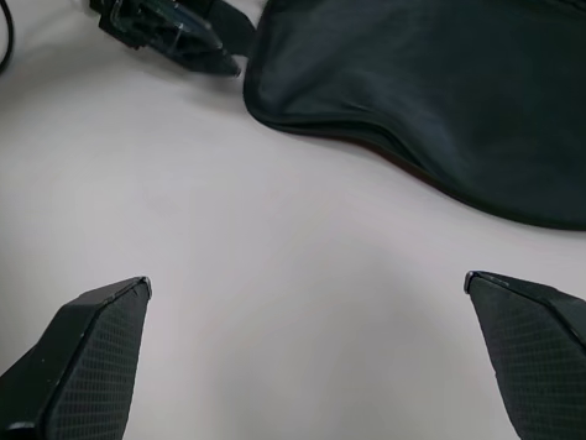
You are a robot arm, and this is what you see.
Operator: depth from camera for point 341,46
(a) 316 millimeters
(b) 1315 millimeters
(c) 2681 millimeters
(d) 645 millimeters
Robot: a
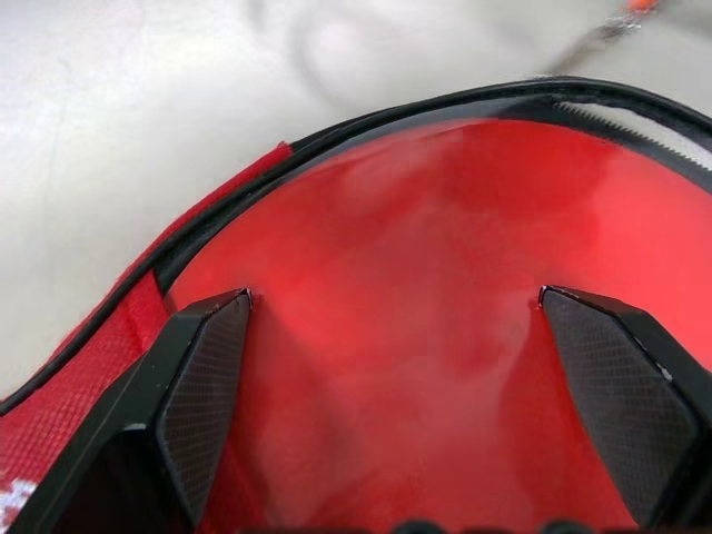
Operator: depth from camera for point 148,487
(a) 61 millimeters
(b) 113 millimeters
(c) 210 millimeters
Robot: a
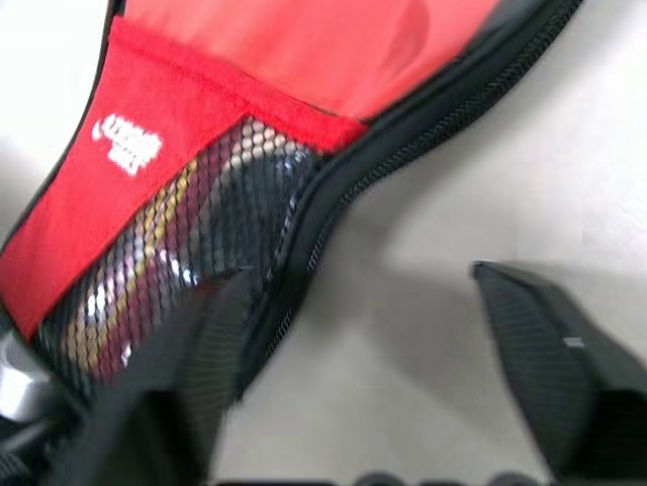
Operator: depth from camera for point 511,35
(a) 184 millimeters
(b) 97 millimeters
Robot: b
